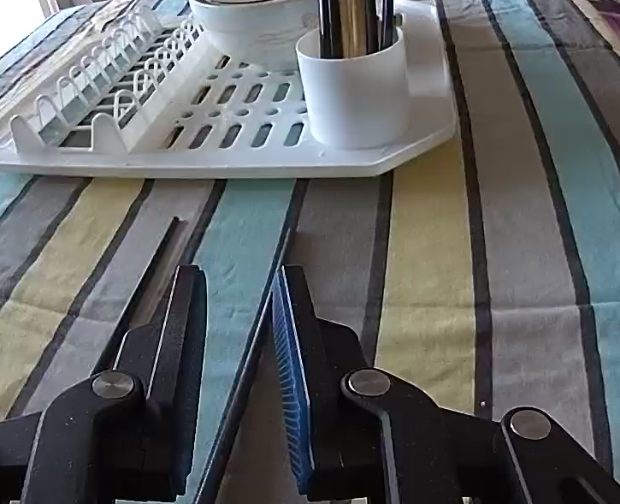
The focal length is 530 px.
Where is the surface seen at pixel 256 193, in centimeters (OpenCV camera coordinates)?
(-3.2, -3.5, 31.5)

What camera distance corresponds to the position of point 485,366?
21.8 centimetres

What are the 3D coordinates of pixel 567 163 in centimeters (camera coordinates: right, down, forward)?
(16.3, -4.8, 30.1)

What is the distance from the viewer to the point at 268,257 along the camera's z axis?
0.279m

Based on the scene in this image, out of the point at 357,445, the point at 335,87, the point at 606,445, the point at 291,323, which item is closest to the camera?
the point at 357,445

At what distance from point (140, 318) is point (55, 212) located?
126 millimetres

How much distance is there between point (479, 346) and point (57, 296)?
8.61 inches

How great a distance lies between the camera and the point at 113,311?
0.261 metres

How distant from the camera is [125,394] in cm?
7.5

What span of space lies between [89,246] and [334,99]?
0.562 ft

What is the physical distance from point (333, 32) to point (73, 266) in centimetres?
21.8

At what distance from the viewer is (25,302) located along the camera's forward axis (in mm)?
267

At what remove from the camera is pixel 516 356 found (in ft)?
0.717

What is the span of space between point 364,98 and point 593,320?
0.175 m

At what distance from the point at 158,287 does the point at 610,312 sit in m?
0.227

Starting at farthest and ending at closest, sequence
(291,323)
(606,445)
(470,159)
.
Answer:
(470,159)
(606,445)
(291,323)

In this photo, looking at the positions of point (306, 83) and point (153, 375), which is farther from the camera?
point (306, 83)

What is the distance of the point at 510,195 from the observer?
0.953 ft

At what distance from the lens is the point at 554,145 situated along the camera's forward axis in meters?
0.316

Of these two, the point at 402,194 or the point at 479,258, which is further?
the point at 402,194

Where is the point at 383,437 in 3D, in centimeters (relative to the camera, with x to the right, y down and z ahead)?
(1.1, 2.7, 7.3)

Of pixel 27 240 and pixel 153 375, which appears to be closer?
pixel 153 375

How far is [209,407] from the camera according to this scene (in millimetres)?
218
